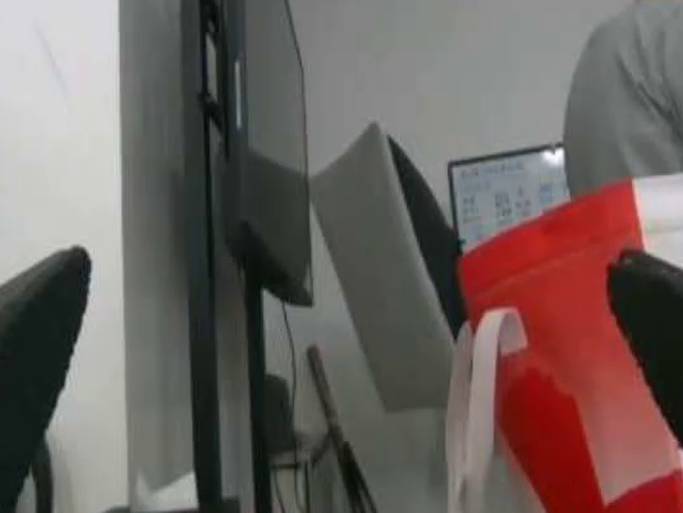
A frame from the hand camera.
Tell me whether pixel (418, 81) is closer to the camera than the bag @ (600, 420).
no
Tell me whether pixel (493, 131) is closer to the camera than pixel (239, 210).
no
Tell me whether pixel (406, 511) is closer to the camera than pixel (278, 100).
no
